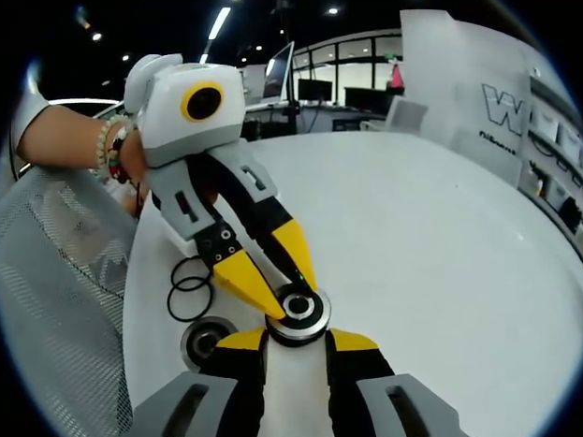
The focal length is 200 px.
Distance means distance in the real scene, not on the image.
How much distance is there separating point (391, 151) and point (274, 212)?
1.733 ft

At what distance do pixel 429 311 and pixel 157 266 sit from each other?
0.261m

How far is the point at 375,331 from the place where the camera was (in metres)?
0.114

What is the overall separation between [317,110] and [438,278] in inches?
86.52

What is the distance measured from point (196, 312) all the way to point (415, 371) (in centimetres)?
16.8

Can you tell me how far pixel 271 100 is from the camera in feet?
2.203

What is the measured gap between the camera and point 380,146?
1.791 feet

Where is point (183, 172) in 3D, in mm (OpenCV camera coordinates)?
(-71, -32, 115)

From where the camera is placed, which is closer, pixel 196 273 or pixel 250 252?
pixel 196 273

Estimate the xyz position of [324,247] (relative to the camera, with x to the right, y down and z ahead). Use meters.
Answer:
(0.032, 0.028, 0.188)

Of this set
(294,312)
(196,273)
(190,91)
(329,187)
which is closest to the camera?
(190,91)

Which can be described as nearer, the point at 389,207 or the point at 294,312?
the point at 294,312

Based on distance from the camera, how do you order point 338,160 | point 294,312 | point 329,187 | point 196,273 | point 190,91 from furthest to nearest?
point 338,160 → point 329,187 → point 196,273 → point 294,312 → point 190,91

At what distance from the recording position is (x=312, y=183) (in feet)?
1.000

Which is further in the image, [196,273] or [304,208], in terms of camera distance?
[304,208]

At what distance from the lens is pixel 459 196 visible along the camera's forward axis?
288mm

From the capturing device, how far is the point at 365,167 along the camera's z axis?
0.370m

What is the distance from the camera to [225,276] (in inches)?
3.90

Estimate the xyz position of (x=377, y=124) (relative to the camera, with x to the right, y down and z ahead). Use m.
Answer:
(0.811, -0.914, 1.619)

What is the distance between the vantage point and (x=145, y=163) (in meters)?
0.104

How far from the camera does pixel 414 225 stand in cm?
21.5

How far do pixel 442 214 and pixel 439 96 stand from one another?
2.302 m

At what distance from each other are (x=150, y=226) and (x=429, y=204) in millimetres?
420
